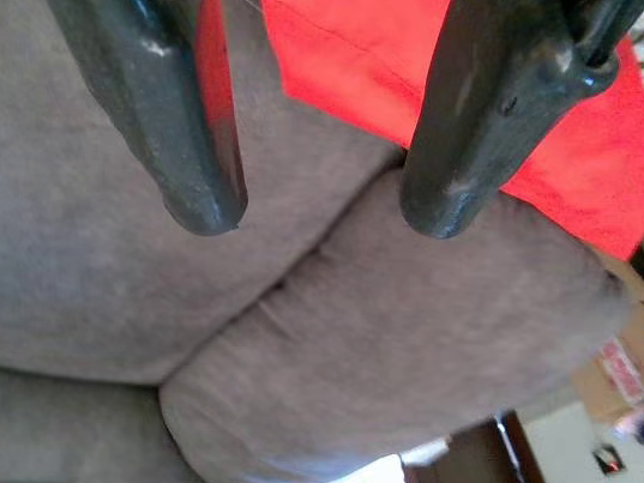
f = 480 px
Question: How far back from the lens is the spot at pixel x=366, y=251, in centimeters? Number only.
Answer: 40.8

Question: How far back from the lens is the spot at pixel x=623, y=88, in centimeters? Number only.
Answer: 30.1

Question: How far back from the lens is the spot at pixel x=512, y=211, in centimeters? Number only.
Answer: 37.0

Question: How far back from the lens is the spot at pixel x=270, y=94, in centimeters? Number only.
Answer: 35.5

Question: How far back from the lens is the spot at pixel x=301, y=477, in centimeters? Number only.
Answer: 60.3

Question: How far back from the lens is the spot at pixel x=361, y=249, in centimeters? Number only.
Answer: 41.1

